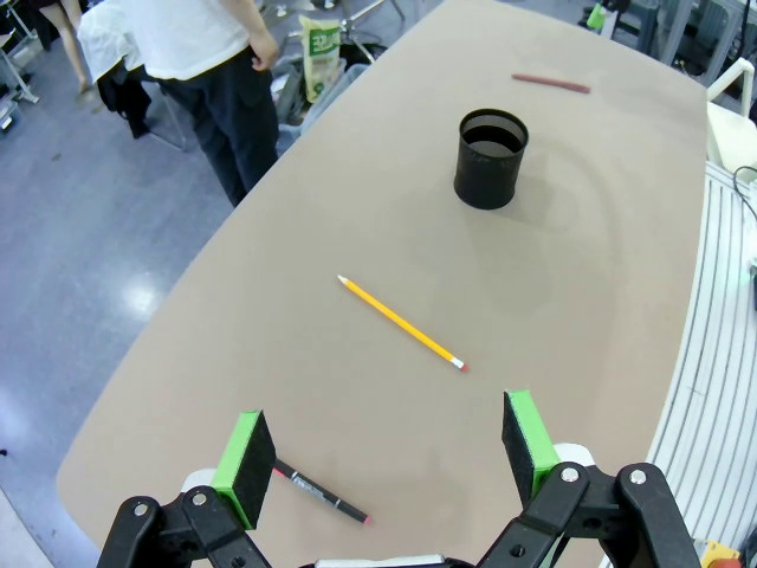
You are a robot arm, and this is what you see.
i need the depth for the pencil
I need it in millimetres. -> 474 mm
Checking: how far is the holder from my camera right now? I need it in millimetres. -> 451 mm
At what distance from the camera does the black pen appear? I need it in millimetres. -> 395 mm
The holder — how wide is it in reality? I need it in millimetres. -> 74 mm
